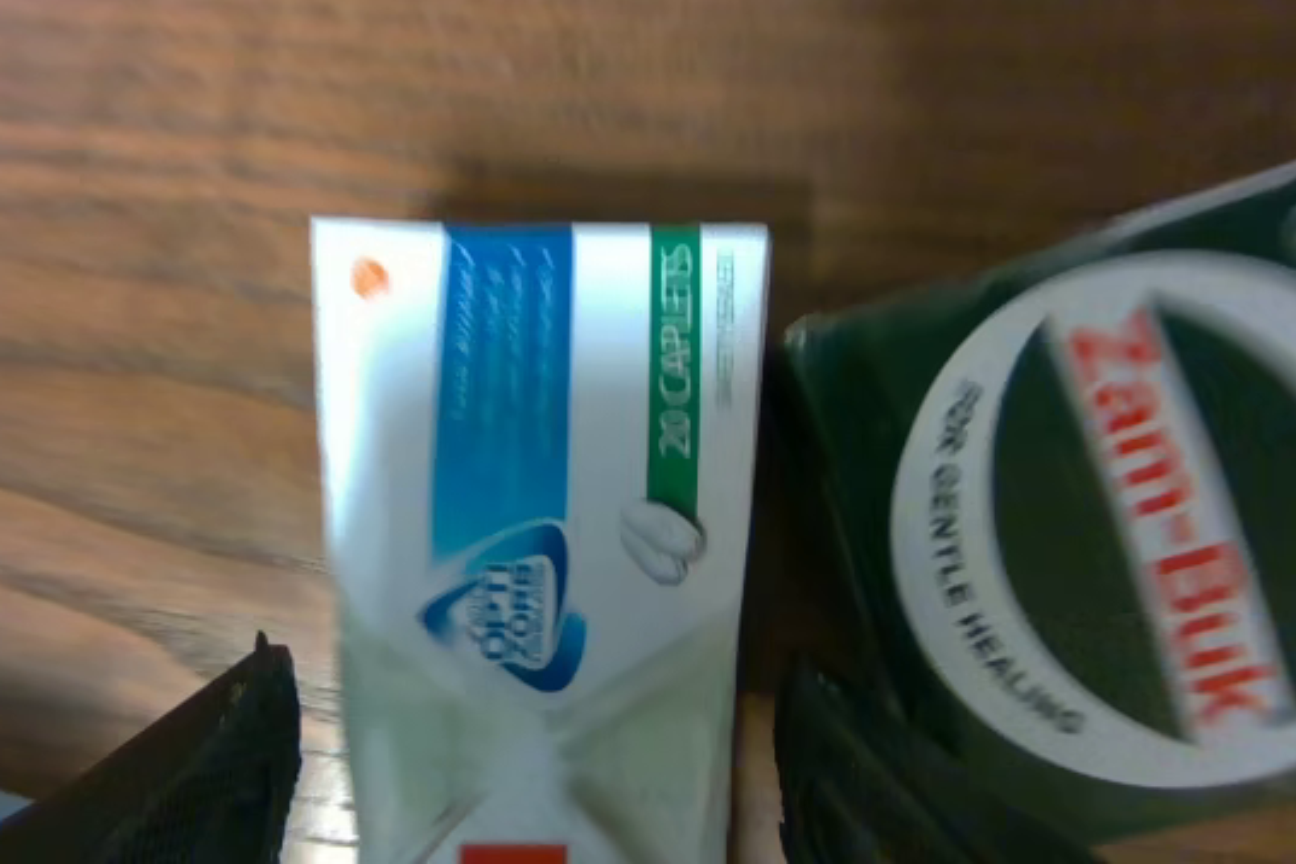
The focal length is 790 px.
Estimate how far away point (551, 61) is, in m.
0.114
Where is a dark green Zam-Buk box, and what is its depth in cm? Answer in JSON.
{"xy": [1060, 409], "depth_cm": 8.2}
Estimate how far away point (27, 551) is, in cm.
12.5
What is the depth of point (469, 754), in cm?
8.3
